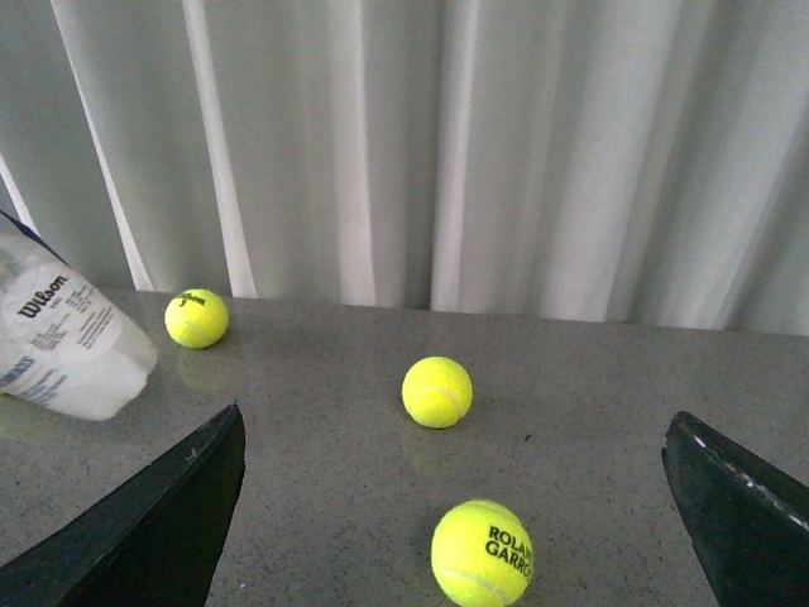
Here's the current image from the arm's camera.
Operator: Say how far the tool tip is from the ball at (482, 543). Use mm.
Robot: 255
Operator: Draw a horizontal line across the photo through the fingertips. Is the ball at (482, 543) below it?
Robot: yes
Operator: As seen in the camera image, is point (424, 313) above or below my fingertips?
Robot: above
